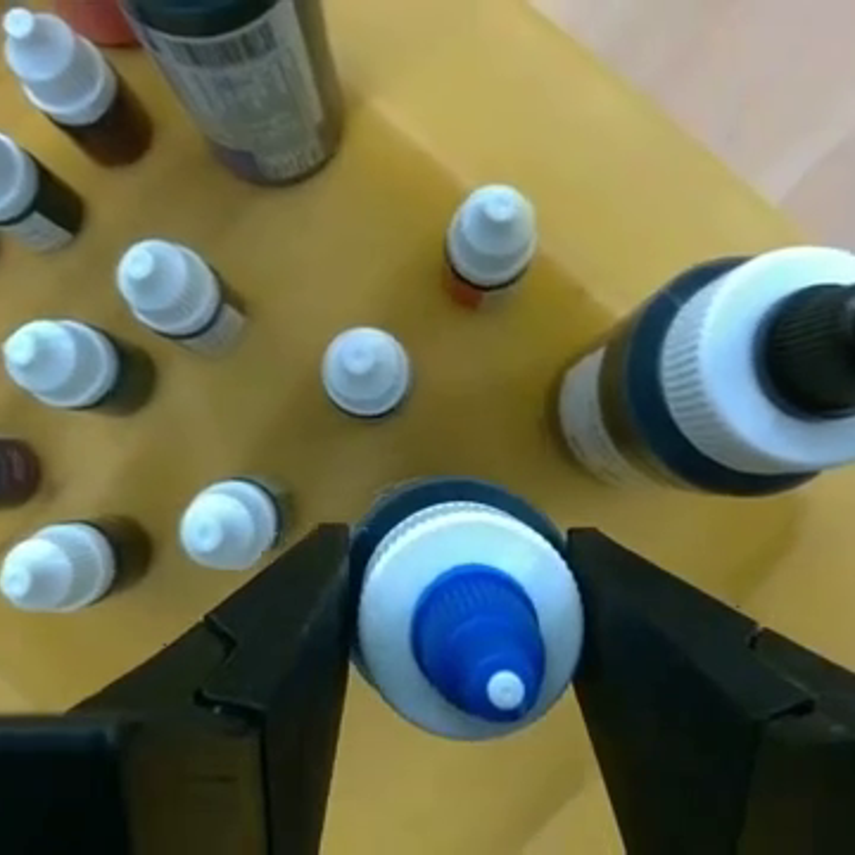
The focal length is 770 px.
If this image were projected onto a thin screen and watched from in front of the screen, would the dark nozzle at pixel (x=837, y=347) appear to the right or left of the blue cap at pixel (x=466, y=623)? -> right
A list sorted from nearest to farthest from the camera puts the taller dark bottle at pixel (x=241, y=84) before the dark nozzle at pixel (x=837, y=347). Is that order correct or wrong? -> wrong
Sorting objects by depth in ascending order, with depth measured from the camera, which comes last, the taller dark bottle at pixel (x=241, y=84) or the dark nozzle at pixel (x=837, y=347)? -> the taller dark bottle
